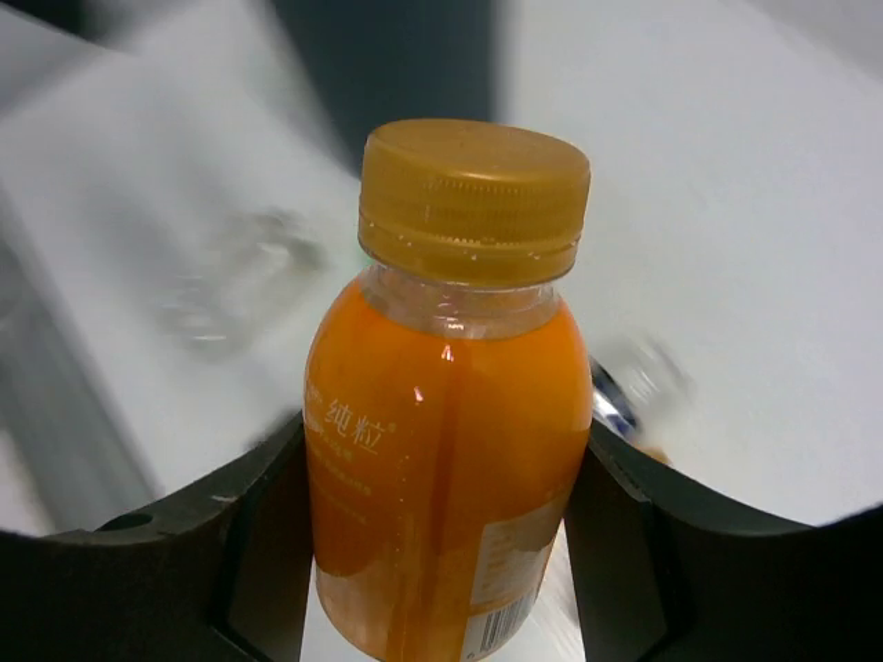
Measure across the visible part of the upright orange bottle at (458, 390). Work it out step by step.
Physical size ≈ 5.8 cm
Edges: (305, 390), (589, 390)
Apparent size = 589 − 305 = 284 px
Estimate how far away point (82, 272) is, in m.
0.484
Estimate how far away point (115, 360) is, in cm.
45.0
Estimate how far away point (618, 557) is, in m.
0.089
